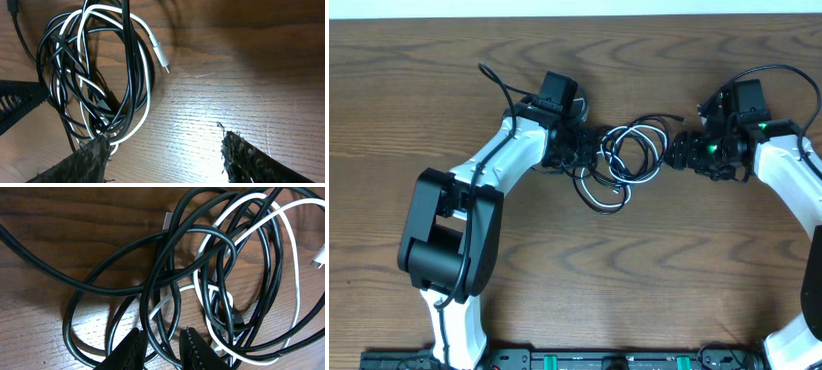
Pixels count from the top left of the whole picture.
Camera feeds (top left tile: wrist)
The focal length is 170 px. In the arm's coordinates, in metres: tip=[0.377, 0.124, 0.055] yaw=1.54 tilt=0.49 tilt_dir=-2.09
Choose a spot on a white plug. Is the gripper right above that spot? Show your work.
White plug: pixel (161, 56)
Where the gripper would land: (191, 115)
Error right in the image: about -0.030 m
Error up in the image: about 0.053 m
Image right, in the arm's axes = (cos(yaw), sin(yaw)) = (cos(1.54), sin(1.54)) = (0.031, 1.000)
Image up, in the arm's axes = (-sin(yaw), cos(yaw)) = (-1.000, 0.031)
Move = error right * image right + error up * image up = -0.030 * (0.031, 1.000) + 0.053 * (-1.000, 0.031) = (-0.054, -0.028) m
Target = tip + move = (0.377, 0.124) + (-0.054, -0.028) = (0.323, 0.096) m
Length of the move = sqrt((-0.054)^2 + (-0.028)^2) = 0.061 m
Lined up (within 0.02 m)? 0.061 >= 0.02, so no
